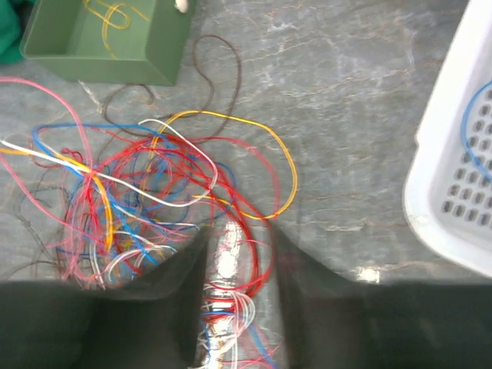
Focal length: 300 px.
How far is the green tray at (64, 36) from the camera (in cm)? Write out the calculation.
Real size ≈ 21.0 cm
Edge pixels: (24, 42), (184, 42)
Size in pixels = 184 - 24 = 160 px
Distance = focal length * real size / size in pixels = 300 * 21.0 / 160 = 39.4 cm
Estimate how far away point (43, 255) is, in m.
0.382
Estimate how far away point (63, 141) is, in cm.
41.2
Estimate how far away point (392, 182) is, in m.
0.283
